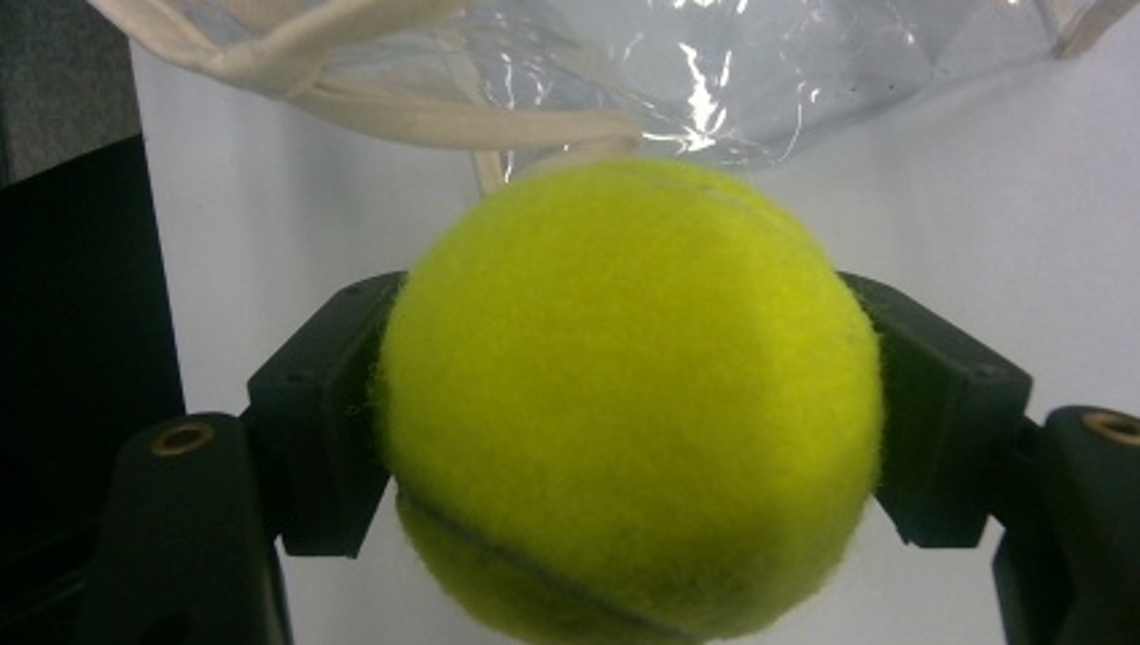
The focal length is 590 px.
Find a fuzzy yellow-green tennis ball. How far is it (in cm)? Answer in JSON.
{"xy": [630, 423], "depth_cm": 6.4}
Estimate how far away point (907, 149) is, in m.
0.23
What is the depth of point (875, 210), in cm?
23.4
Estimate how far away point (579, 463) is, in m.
0.06
